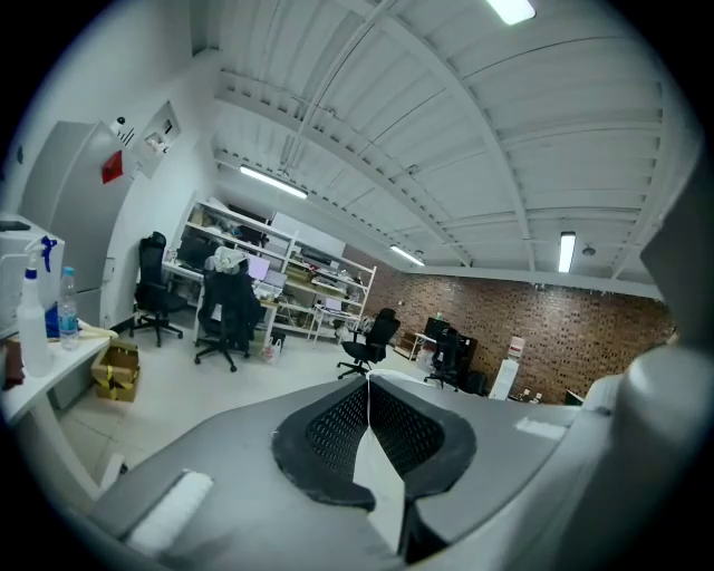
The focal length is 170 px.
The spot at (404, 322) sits 485.0 centimeters from the camera.
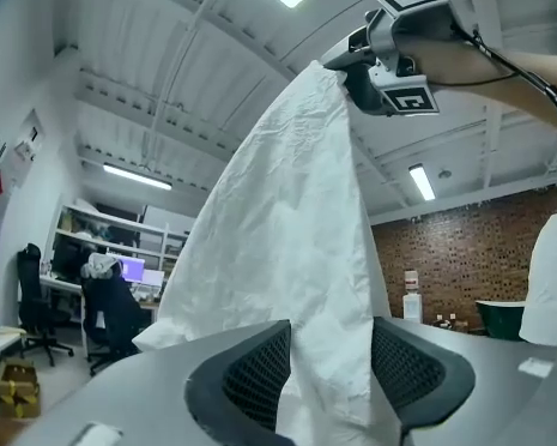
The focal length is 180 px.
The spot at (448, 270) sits 228.1 centimeters from the camera.
